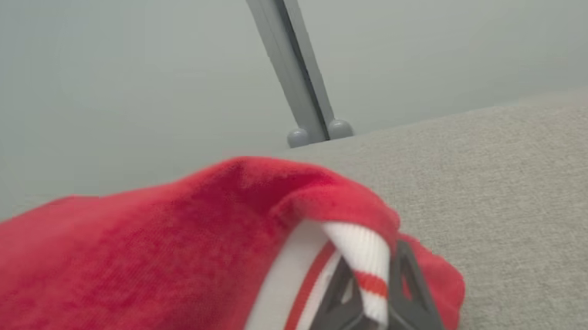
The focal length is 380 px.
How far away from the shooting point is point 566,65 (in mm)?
537

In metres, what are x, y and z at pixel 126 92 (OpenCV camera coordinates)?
(-0.266, -0.113, 0.696)

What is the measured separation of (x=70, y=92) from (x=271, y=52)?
1.121 ft

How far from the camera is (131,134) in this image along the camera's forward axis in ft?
2.43

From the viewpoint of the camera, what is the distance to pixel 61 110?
2.410ft

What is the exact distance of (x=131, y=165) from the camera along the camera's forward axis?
0.78m

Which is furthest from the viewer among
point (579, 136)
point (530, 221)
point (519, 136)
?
point (519, 136)

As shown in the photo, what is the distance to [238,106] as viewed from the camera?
0.68m

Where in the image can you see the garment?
(109, 309)

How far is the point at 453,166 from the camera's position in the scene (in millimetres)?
231

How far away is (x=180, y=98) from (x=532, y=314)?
0.64 m

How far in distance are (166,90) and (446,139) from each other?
52.5 cm

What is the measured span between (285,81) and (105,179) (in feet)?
1.36

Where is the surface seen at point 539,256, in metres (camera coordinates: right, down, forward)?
(0.106, 0.039, 0.147)

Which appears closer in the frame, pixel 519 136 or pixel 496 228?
pixel 496 228

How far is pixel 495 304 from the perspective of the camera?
0.442 ft

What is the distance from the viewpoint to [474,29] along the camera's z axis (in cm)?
53.9
